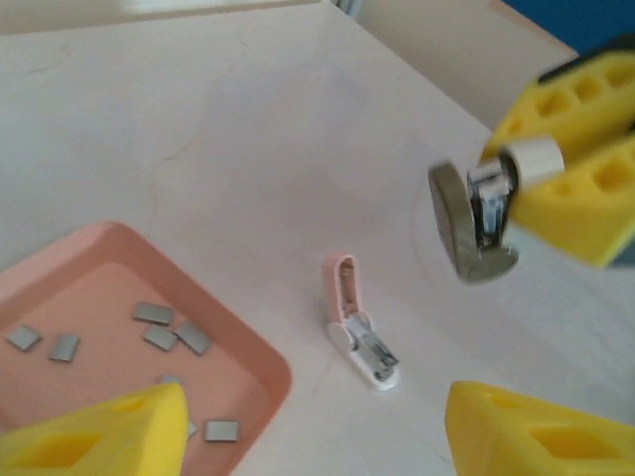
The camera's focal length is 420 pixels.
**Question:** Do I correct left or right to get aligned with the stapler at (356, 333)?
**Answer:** Right.

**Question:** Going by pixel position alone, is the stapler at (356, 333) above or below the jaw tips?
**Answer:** Above.

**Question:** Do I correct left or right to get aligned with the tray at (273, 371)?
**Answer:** Left.

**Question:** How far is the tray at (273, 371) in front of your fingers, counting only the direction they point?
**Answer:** 6.0 inches.

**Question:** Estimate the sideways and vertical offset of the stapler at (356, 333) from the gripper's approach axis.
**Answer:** Right: 1.3 inches; down: 5.0 inches.

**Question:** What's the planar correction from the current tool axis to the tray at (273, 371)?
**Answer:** Left: 1.1 inches; down: 5.0 inches.

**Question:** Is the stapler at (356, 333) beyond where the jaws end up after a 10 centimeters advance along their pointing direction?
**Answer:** Yes.

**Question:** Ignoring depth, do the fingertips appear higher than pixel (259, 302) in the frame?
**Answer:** No.

